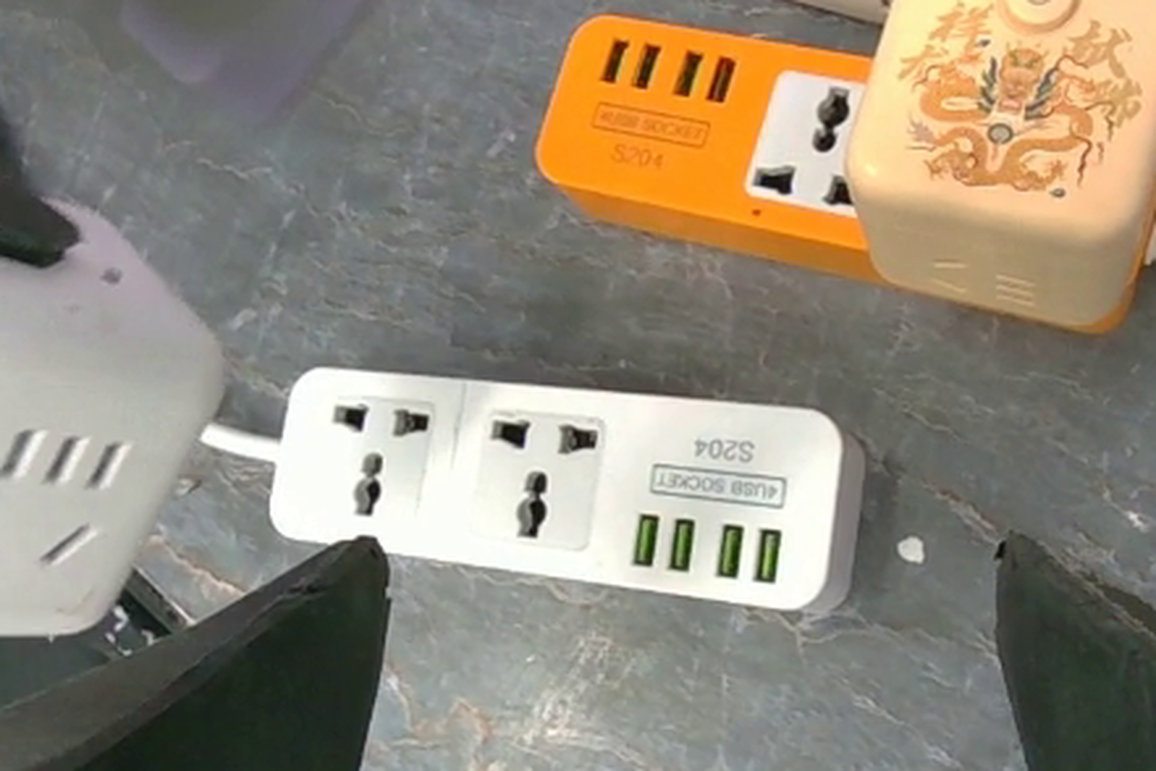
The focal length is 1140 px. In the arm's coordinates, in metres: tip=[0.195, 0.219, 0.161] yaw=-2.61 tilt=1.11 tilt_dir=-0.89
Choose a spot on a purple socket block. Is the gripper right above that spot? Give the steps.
Purple socket block: pixel (252, 61)
Going straight down, the gripper lands at: (870, 612)
Error right in the picture ~ -0.200 m
Error up in the picture ~ 0.187 m
Picture right, in the arm's axes = (cos(yaw), sin(yaw)) = (cos(-2.61), sin(-2.61)) = (-0.862, -0.507)
Picture up, in the arm's axes = (-sin(yaw), cos(yaw)) = (0.507, -0.862)
Move = error right * picture right + error up * picture up = -0.200 * (-0.862, -0.507) + 0.187 * (0.507, -0.862) = (0.267, -0.060) m
Target = tip + move = (0.195, 0.219) + (0.267, -0.060) = (0.462, 0.159) m
Length of the move = sqrt(0.267**2 + (-0.060)**2) = 0.274 m
Lined up (within 0.02 m)? 0.274 >= 0.02, so no
